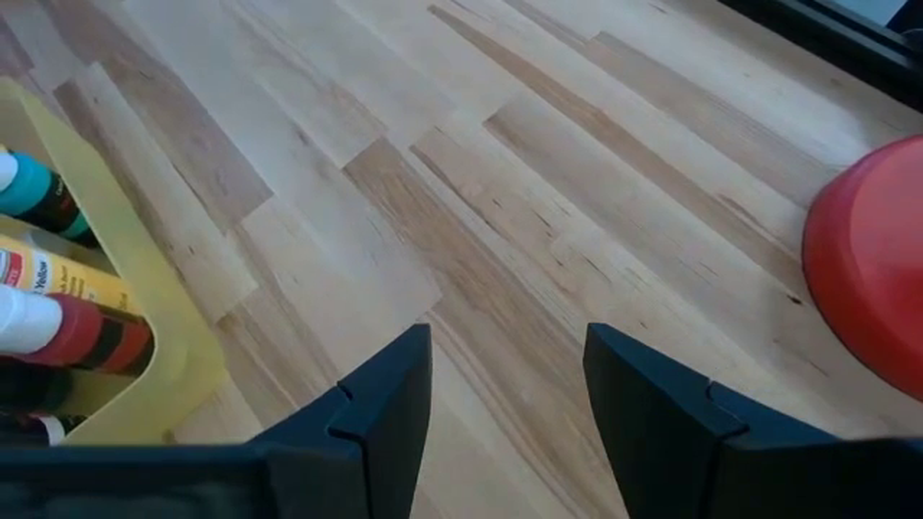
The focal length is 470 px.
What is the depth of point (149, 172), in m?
0.341
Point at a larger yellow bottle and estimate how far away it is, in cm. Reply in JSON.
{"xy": [36, 271], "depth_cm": 22.5}
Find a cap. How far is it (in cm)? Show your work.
Location: (31, 310)
Edge pixels: (31, 294), (31, 352)
Size in pixels = 352 - 294 = 58 px
Real size ≈ 2.5 cm
Distance from the camera = focal length * real size / size in pixels = 470 * 2.5 / 58 = 20.3 cm
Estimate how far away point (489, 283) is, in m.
0.274
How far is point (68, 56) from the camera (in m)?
0.400
